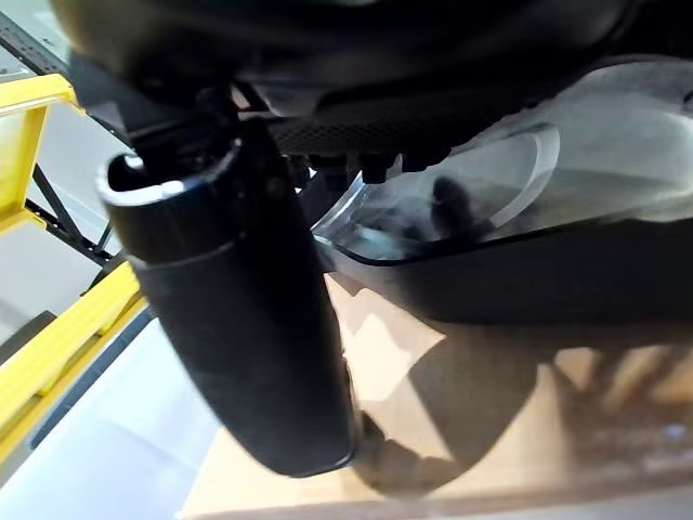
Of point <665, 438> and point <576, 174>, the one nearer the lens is point <665, 438>.
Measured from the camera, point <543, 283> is 8.0 centimeters away.
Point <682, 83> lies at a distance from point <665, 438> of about 9.6 centimeters.
